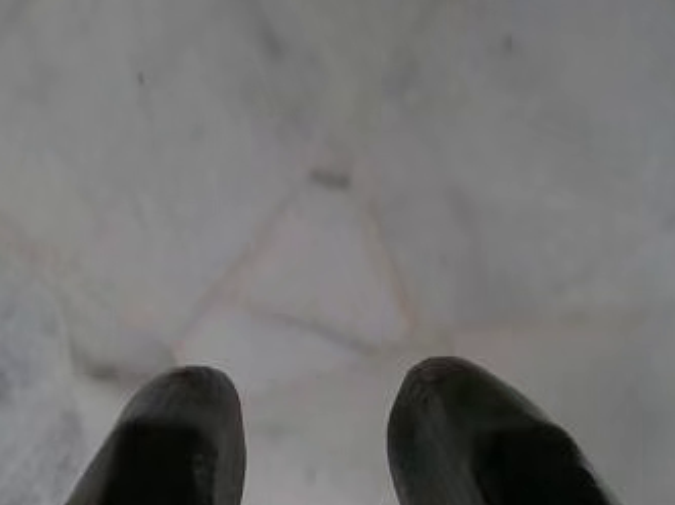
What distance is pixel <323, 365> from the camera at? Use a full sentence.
Along the camera's viewing axis, pixel <323, 365> is 710 mm out.
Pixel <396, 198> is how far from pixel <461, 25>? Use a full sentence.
Pixel <461, 25> and pixel <396, 198> are 159 mm apart.
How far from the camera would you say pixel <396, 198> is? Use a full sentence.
The range from the camera to pixel <396, 198> is 727 mm.
